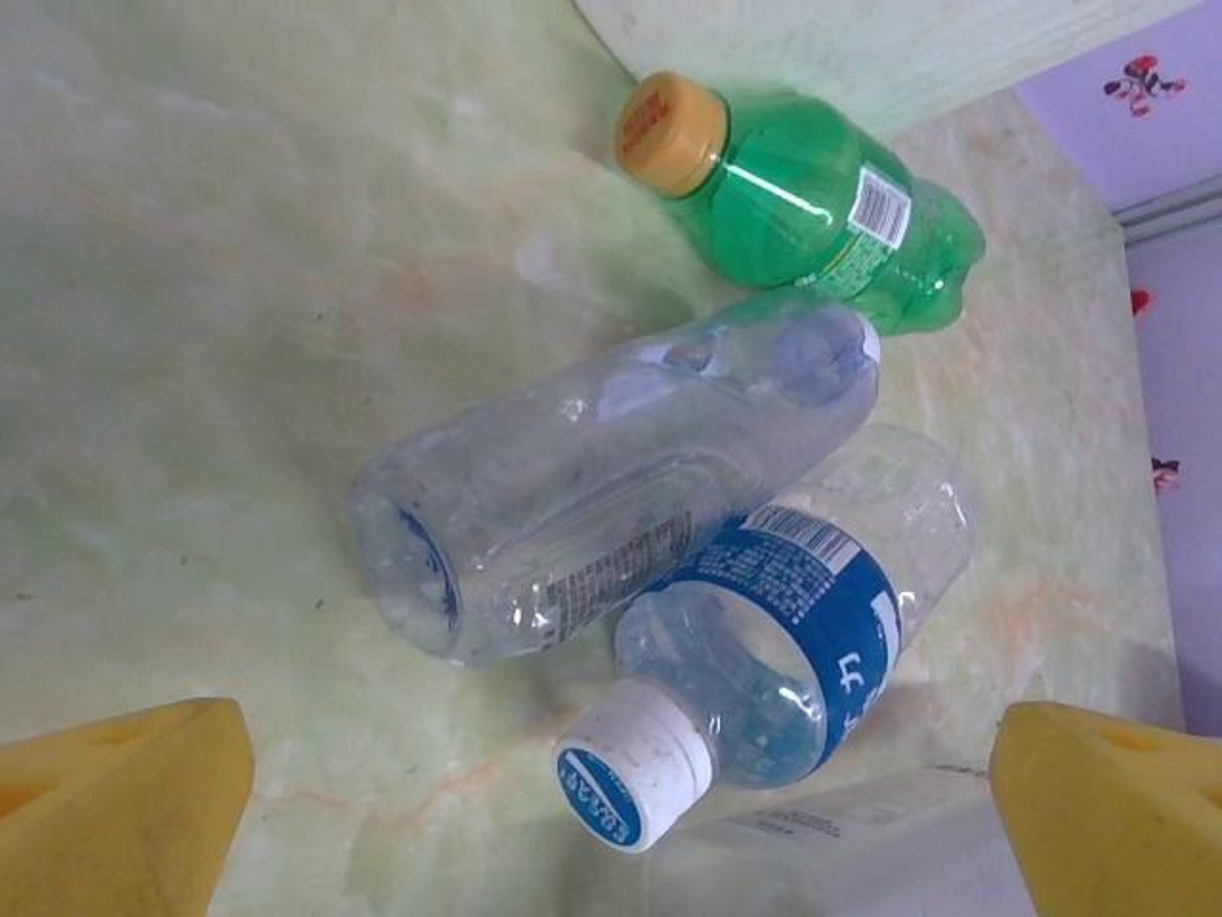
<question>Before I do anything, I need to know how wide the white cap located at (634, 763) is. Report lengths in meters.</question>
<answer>0.035</answer>
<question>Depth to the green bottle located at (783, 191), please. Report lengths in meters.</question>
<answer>0.222</answer>
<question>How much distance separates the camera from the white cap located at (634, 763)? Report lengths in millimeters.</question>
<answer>155</answer>
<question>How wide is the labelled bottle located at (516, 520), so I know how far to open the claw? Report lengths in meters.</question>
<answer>0.052</answer>
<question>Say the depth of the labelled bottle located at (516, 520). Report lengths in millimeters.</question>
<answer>139</answer>
